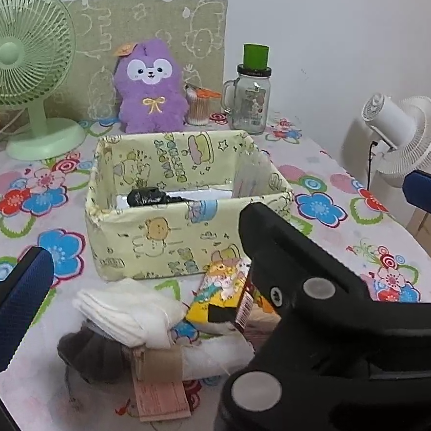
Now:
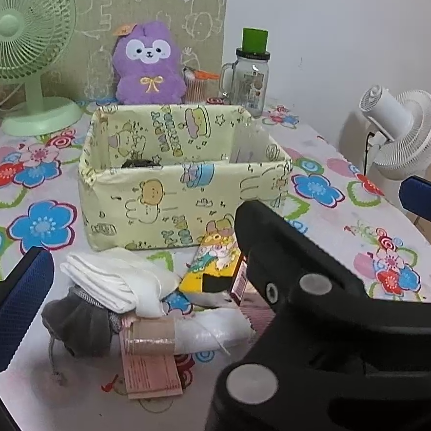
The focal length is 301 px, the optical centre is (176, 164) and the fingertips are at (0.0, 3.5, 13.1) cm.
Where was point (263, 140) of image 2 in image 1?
[265, 170]
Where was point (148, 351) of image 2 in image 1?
[157, 377]
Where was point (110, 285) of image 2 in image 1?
[121, 321]
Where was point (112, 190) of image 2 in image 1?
[119, 228]
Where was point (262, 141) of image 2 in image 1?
[264, 171]
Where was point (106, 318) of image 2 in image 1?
[118, 349]
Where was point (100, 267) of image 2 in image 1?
[111, 304]
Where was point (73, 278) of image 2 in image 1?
[85, 313]
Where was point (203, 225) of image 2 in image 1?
[208, 255]
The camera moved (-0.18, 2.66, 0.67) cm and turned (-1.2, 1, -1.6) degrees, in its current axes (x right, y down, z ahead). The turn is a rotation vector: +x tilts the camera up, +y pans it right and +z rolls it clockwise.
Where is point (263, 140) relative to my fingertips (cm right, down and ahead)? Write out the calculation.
Match in image 1: (265, 170)
Lens distortion: too large to triangulate
Estimated depth ≈ 32.1 cm
Right of the camera ≈ 9.6 cm
Down from the camera ≈ -2.7 cm
Offset = (right, down, depth) - fingertips = (9.6, -2.7, 32.1) - (0.0, 3.5, 13.1) = (9.6, -6.2, 19.0) cm
Would the fingertips close on that exact spot? no
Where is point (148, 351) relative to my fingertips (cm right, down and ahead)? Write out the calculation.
Match in image 1: (157, 377)
Lens distortion: too large to triangulate
Estimated depth ≈ 18.6 cm
Right of the camera ≈ -2.0 cm
Down from the camera ≈ 13.4 cm
Offset = (right, down, depth) - fingertips = (-2.0, 13.4, 18.6) - (0.0, 3.5, 13.1) = (-2.0, 9.9, 5.5) cm
Would the fingertips close on that exact spot? no
